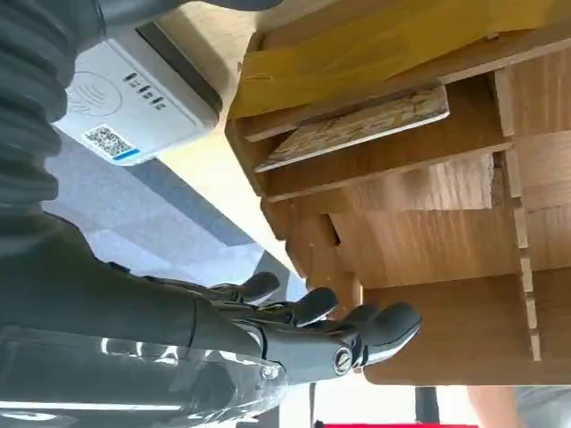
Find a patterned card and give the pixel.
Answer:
(358, 125)

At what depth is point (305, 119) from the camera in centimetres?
15.0

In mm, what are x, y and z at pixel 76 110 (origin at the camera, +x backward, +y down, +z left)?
(-213, -55, 110)

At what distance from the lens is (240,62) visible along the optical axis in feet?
0.716

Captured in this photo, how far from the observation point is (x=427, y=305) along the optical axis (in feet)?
0.783

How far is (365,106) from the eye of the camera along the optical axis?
140mm

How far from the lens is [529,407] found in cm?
75.2

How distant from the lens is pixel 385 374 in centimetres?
23.1

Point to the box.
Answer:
(492, 232)

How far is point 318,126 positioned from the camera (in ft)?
0.468

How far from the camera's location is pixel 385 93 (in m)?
0.134
